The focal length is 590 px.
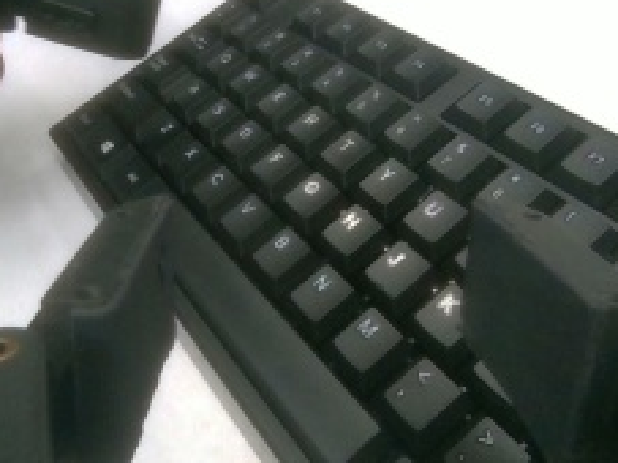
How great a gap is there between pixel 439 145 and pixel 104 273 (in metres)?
0.134

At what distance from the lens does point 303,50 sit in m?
0.222

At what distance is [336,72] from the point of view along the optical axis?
211 millimetres

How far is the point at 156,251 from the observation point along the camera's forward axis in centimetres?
8.7

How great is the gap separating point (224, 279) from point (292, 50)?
0.101 meters

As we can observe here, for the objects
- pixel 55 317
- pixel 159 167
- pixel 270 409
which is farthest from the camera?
pixel 159 167

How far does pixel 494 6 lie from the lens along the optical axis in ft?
0.808

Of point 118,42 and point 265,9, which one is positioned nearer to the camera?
point 118,42

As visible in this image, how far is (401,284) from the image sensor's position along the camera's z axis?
0.518 feet

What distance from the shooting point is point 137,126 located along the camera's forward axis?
224 millimetres

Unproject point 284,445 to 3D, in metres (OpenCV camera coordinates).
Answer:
(-0.006, 0.052, 0.148)

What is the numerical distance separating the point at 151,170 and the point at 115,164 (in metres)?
0.018

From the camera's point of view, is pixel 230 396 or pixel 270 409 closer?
pixel 270 409

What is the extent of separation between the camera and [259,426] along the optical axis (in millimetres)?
152

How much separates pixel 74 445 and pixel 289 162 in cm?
13.4

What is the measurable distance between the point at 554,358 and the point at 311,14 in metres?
0.189

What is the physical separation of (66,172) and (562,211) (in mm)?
193

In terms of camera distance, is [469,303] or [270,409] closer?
[469,303]

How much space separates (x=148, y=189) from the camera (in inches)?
8.07

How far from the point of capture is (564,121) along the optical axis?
0.175 metres

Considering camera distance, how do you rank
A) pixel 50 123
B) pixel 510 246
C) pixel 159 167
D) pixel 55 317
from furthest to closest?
pixel 50 123 > pixel 159 167 > pixel 510 246 > pixel 55 317

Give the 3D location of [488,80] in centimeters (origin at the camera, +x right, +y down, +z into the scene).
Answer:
(5.8, -4.9, 19.4)

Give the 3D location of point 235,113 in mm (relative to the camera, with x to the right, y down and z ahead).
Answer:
(-27, -43, 214)
